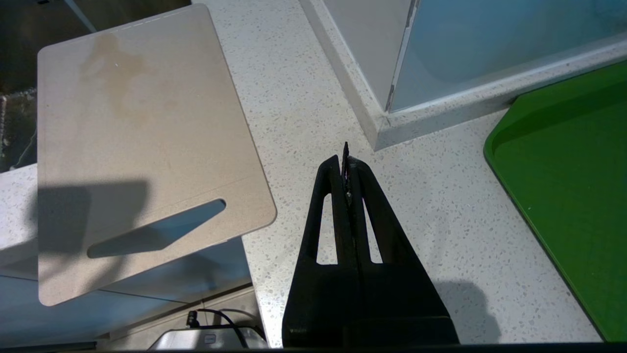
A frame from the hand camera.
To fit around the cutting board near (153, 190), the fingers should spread 24.7 centimetres.
